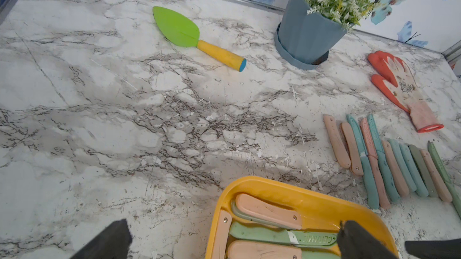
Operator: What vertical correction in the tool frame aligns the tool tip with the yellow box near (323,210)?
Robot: 0.169m down
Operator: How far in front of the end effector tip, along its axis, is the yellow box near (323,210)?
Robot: About 0.147m
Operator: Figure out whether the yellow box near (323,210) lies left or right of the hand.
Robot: Right
